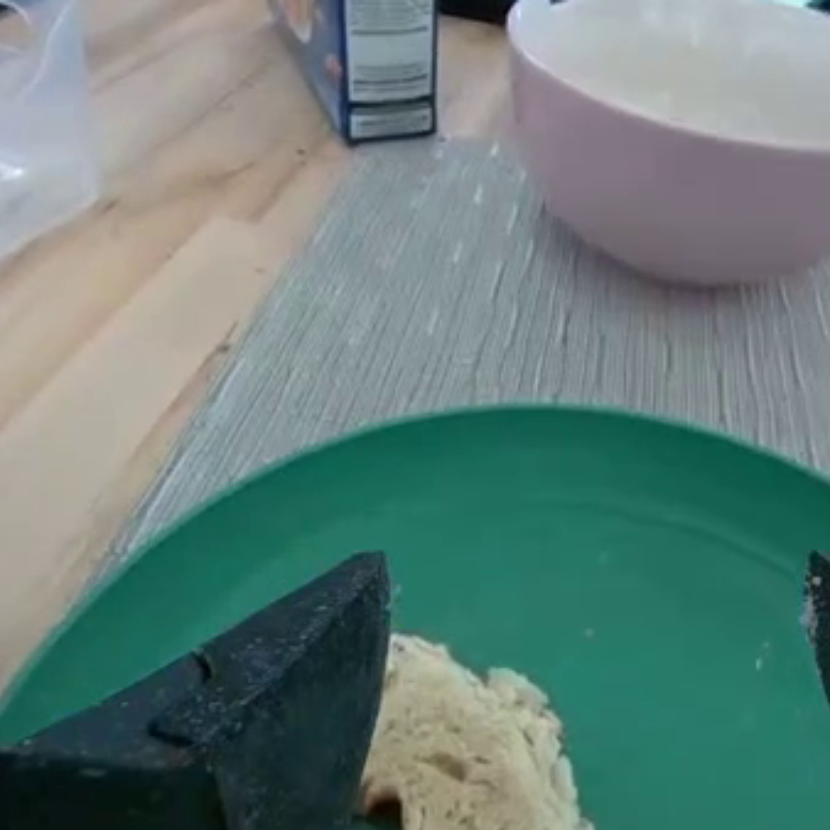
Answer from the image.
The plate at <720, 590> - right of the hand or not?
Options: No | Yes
Yes
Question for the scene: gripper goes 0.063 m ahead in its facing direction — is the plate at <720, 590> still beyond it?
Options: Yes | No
Yes
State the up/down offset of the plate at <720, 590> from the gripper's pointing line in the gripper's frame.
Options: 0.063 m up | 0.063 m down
0.063 m down
